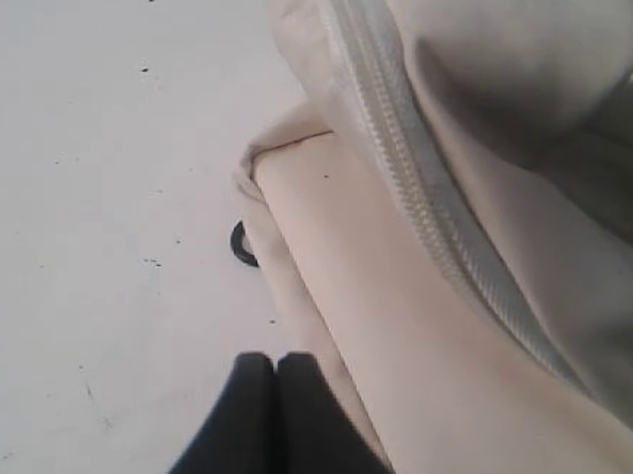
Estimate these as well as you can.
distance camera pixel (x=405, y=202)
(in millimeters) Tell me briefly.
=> Relative to the camera, pixel (x=405, y=202) sits at a depth of 138 millimeters.
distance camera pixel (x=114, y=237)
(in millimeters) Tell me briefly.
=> Relative to the camera, pixel (x=114, y=237) sits at a depth of 326 millimeters.
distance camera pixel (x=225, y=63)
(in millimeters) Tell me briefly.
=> Relative to the camera, pixel (x=225, y=63) sits at a depth of 430 millimeters.
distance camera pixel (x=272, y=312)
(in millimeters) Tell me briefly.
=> Relative to the camera, pixel (x=272, y=312) sits at a depth of 296 millimeters.
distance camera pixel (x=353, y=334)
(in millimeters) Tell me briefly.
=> Relative to the camera, pixel (x=353, y=334) sits at a depth of 287 millimeters.
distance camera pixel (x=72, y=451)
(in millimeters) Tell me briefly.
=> Relative to the camera, pixel (x=72, y=451) sits at a depth of 250 millimeters.
